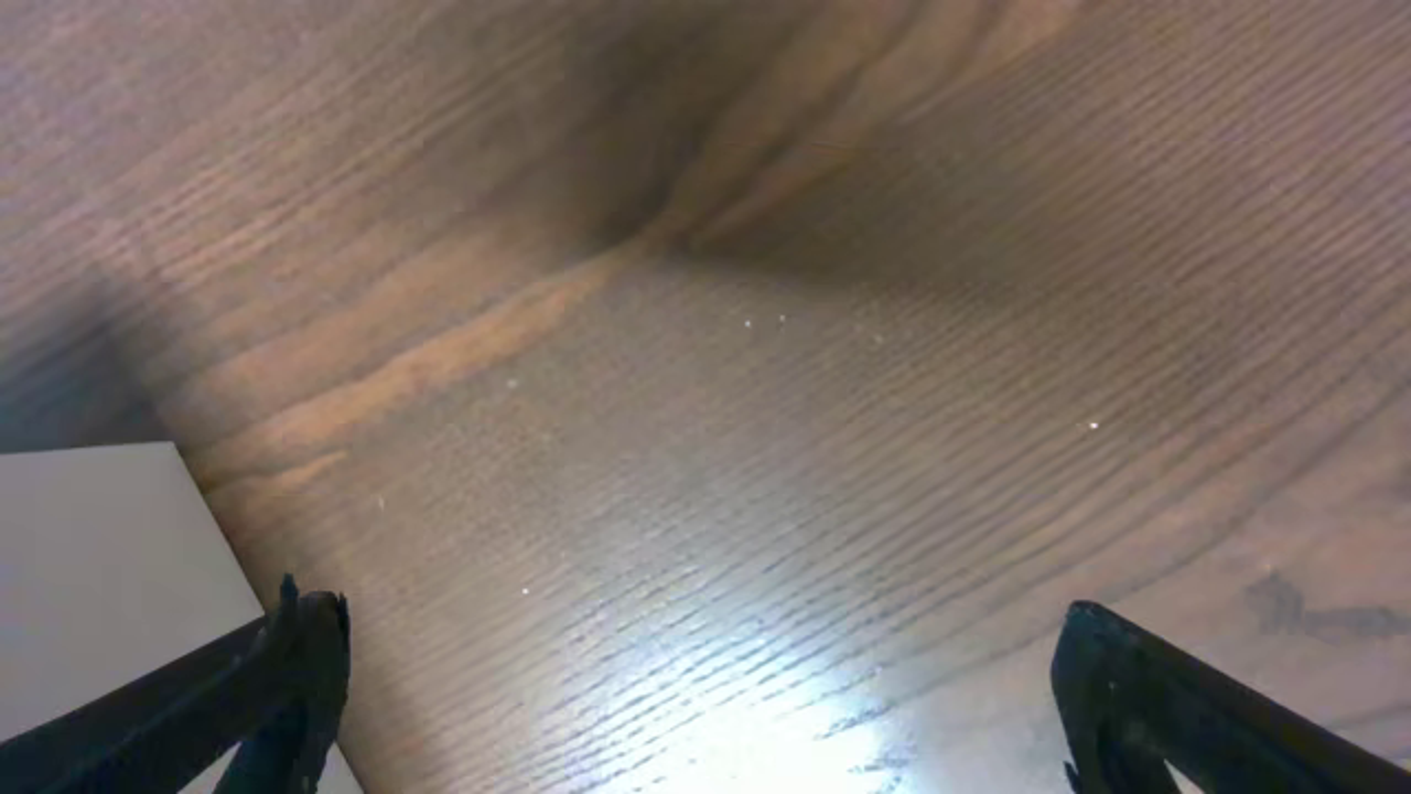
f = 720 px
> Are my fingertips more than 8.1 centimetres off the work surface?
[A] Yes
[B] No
[A]
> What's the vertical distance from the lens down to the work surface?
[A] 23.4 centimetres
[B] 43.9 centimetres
[A]
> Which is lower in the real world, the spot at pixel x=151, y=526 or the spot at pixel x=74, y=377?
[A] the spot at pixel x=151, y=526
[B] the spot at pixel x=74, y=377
[B]
